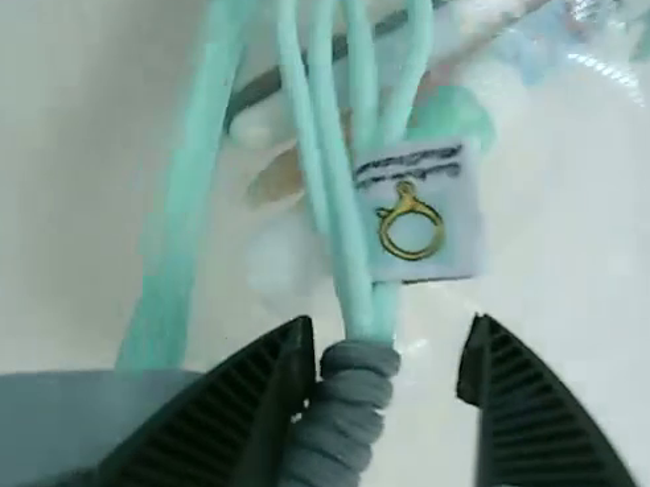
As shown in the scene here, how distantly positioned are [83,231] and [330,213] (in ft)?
0.41

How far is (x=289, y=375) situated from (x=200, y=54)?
11.9 cm

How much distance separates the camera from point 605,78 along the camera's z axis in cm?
19.4

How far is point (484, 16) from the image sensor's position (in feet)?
0.61

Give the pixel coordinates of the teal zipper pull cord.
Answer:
(354, 135)

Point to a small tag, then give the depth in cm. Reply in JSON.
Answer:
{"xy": [420, 209], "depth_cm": 12.9}

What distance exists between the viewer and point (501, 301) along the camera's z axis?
0.22 meters

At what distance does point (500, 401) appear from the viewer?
102 millimetres

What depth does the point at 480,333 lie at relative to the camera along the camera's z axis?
12.3 centimetres

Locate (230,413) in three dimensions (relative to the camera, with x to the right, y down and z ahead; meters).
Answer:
(-0.016, 0.029, 0.103)

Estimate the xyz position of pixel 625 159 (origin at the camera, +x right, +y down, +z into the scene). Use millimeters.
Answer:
(102, -29, 199)

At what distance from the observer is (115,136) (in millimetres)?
212

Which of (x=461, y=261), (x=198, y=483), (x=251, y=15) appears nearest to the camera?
(x=198, y=483)

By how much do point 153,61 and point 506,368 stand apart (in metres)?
0.15

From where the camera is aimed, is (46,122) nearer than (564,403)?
No

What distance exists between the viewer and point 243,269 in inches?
8.83

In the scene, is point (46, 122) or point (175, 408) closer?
point (175, 408)

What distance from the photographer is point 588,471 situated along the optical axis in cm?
8.3

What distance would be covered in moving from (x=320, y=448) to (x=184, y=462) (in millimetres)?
33
